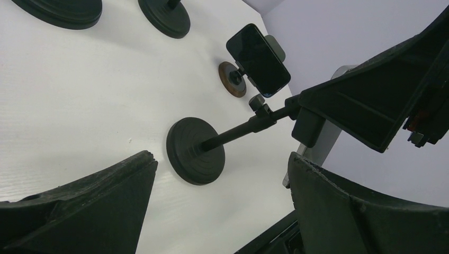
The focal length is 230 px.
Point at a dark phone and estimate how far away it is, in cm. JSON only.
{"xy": [248, 47], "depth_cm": 47.3}
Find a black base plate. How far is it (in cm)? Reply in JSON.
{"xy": [198, 166], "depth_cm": 35.4}
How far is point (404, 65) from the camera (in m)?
0.14
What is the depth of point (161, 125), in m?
0.35
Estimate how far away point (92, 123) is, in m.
0.27
